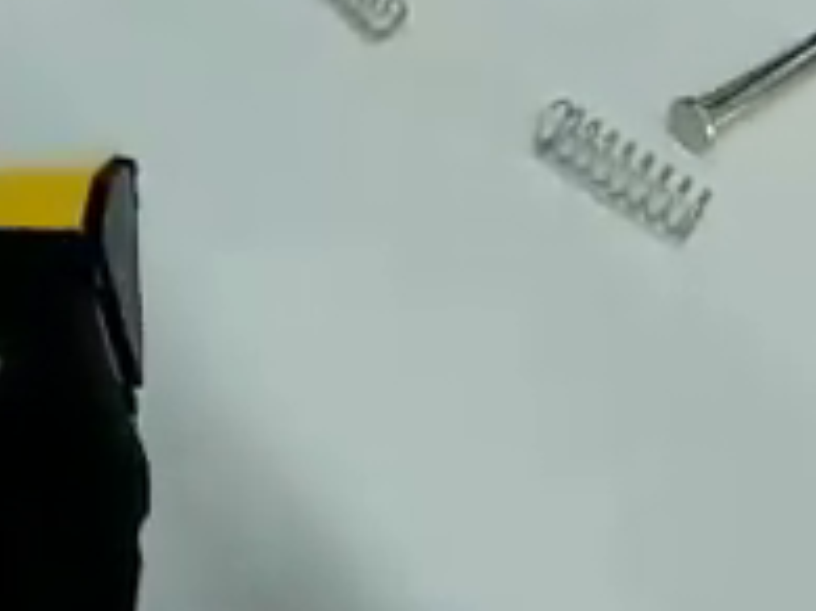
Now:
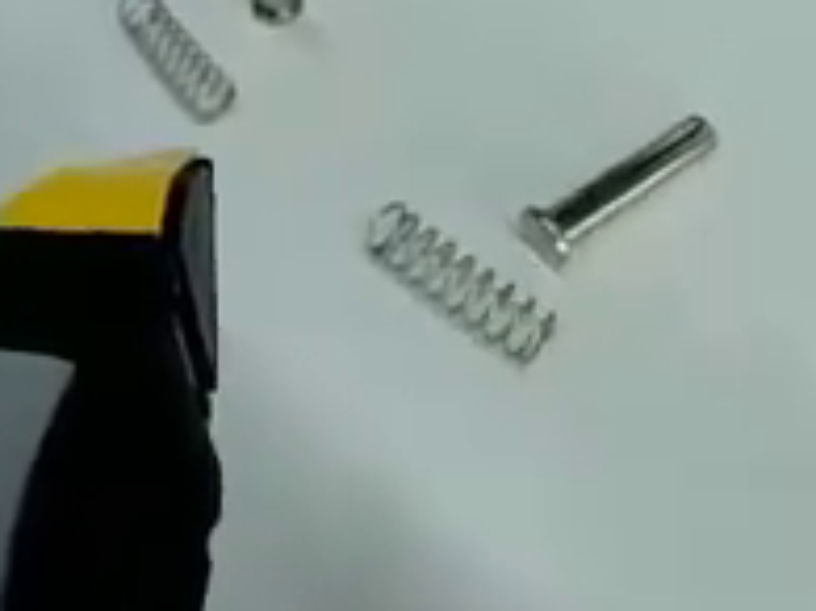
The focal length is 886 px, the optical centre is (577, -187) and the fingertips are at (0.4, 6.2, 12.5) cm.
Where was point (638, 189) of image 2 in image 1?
[773, 81]
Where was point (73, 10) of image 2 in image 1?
out of view
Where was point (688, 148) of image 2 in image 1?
[815, 53]
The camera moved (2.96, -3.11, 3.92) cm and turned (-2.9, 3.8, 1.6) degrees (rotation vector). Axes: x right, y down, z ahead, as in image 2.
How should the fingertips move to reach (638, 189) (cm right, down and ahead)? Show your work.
In image 1: (773, 81)
Lens distortion: noticeable, but triangulation still works here
Without the rotation = (773, 81) rotated by (2.9, -3.8, -1.6) degrees = (716, 25)
Disparity in y = 25 − 189 = -164 px
Pixels from centre = 25 − (-187) = 212 px
Depth = (focal length × move down − pixels from centre × move ahead) / disparity = (886 × (-3.11) − 212 × 3.92) / (-164) = (-2755.46 − 831.04) / (-164) = -3586.5 / (-164) = 21.9 cm
Right of the camera ≈ 1.6 cm
Down from the camera ≈ 10.0 cm
Offset = (right, down, depth) − fingertips = (1.6, 10.0, 21.9) − (0.4, 6.2, 12.5) = (1.2, 3.8, 9.4) cm
Is that point where the fingertips would close? no
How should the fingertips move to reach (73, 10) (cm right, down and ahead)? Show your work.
In image 1: out of view, so can't triangulate
Depth ≈ 26.8 cm
Right of the camera ≈ -17.7 cm
Down from the camera ≈ 6.9 cm
Offset = (right, down, depth) − fingertips = (-17.7, 6.9, 26.8) − (0.4, 6.2, 12.5) = (-18.1, 0.7, 14.3) cm
Is that point where the fingertips would close? no
